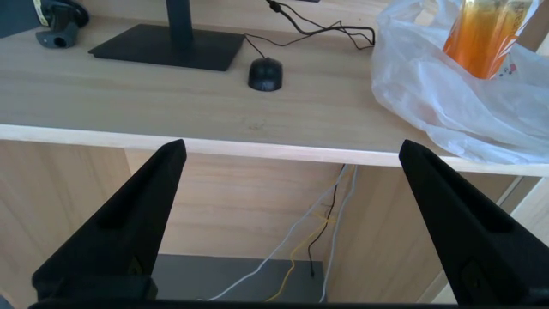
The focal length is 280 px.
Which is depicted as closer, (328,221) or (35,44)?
(35,44)

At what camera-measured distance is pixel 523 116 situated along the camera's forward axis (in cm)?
25.3

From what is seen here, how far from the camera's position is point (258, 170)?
0.92 m

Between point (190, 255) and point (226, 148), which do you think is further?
point (190, 255)

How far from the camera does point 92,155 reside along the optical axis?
71.8 centimetres

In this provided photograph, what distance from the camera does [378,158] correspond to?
294mm

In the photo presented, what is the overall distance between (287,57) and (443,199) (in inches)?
19.52

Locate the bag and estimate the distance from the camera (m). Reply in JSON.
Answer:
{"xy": [446, 81], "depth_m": 0.295}

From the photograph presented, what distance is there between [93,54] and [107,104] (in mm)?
186

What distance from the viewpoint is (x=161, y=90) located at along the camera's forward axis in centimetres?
37.8

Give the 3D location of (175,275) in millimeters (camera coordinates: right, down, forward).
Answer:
(-395, 475, 1138)

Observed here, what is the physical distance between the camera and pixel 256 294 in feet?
3.62

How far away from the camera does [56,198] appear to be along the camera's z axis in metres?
0.61

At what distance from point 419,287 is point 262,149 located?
0.48m

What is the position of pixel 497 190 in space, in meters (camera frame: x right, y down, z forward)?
(0.314, 0.042, 0.383)

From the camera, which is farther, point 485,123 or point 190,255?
point 190,255

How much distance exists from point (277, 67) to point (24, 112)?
30.9cm

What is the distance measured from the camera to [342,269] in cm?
96.2
